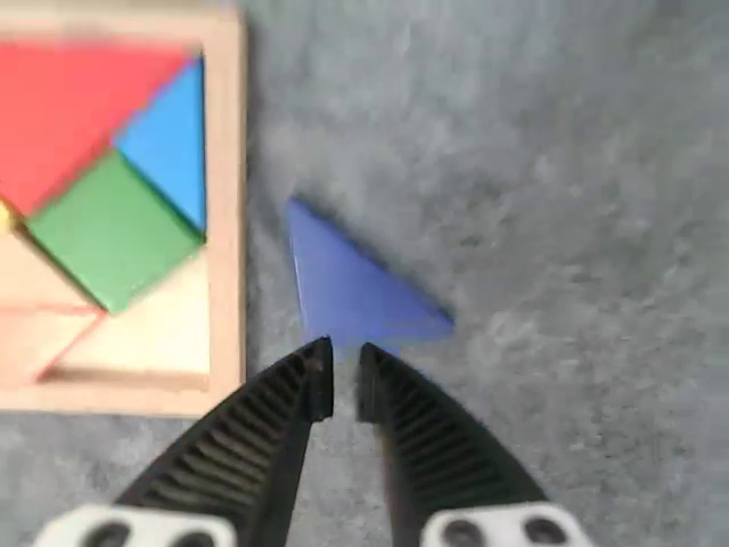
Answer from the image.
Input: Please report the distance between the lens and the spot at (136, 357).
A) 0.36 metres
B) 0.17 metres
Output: B) 0.17 metres
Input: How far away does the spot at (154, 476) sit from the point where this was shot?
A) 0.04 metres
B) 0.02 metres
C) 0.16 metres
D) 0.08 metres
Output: D) 0.08 metres
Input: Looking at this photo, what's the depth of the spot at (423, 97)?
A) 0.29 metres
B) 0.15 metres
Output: B) 0.15 metres
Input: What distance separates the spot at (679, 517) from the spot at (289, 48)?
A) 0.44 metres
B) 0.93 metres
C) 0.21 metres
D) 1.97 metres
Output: C) 0.21 metres
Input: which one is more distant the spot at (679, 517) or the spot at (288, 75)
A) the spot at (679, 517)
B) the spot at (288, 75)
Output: A) the spot at (679, 517)
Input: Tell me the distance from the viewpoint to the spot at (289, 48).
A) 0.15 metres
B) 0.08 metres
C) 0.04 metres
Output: A) 0.15 metres
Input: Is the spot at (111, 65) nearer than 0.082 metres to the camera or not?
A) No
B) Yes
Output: A) No
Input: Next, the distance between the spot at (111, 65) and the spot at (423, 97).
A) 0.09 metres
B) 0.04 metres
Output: A) 0.09 metres
